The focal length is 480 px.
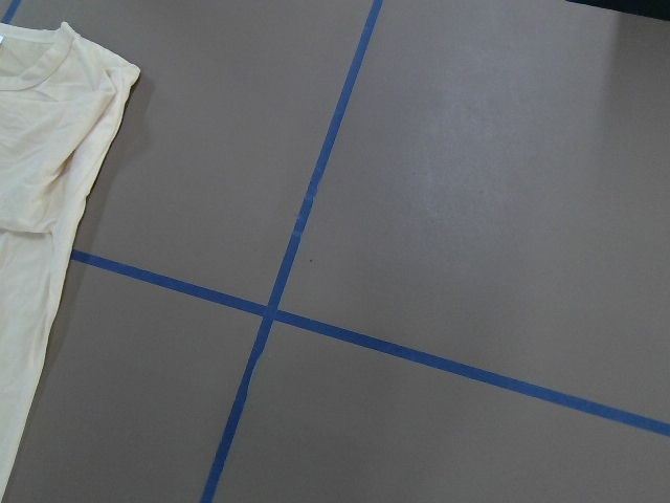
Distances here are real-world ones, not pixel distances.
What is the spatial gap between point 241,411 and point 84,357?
153mm

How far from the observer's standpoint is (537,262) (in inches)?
17.29

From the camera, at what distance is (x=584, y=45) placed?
49.6cm

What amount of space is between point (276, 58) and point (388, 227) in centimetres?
22.1

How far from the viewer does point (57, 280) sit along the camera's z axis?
44.9cm

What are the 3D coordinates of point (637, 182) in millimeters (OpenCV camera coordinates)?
(283, -63, 454)

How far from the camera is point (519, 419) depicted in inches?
15.91

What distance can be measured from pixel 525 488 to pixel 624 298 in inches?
7.29

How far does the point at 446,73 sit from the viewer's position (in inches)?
19.54

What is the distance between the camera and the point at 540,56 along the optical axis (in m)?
0.496

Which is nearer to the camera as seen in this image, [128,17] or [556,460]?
[556,460]

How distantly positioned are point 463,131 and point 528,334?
0.667 ft

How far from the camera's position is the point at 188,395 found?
423mm

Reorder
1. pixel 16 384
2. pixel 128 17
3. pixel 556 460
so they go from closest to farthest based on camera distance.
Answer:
pixel 556 460 → pixel 16 384 → pixel 128 17

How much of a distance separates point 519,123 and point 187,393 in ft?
1.321

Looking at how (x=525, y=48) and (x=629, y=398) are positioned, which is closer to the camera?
(x=629, y=398)

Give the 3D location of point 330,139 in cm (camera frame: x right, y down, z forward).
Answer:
(-0.6, -11.0, 48.3)

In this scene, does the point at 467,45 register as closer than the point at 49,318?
No

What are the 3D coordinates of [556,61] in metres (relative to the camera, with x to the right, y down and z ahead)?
(0.224, -0.192, 0.493)

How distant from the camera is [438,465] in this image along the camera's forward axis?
0.398m

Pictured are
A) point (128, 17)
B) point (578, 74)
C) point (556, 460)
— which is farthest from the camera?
point (128, 17)

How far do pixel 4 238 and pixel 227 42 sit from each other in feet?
0.986

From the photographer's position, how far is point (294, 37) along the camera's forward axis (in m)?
0.518
